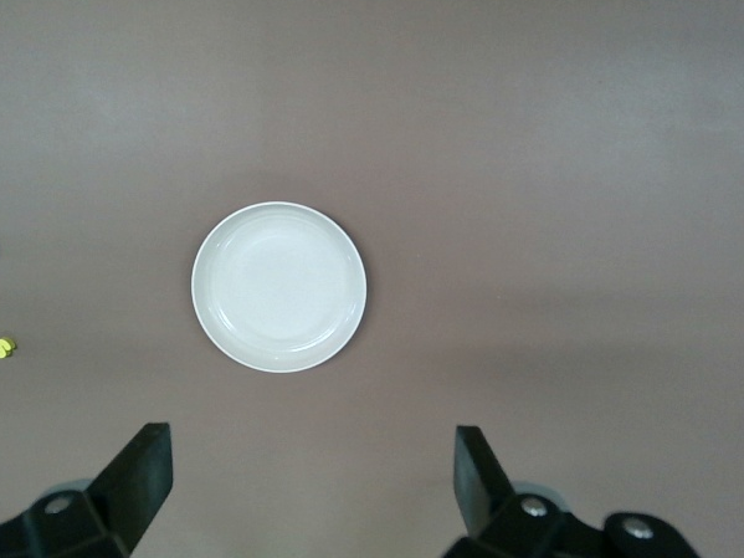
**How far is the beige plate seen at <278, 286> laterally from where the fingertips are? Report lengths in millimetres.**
Left: 68 mm

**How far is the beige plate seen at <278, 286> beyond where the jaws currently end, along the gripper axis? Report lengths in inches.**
15.7 in

